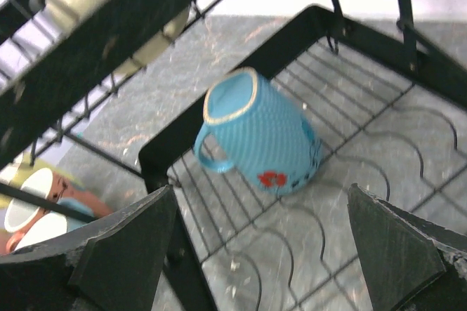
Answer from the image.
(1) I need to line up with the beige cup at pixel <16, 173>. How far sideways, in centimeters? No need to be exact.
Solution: Left 34 cm
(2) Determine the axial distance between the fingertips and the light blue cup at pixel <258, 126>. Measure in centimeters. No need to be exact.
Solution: 9 cm
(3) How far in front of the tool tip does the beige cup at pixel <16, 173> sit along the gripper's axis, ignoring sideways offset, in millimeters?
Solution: 161 mm
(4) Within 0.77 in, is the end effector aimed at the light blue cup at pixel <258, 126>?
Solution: No
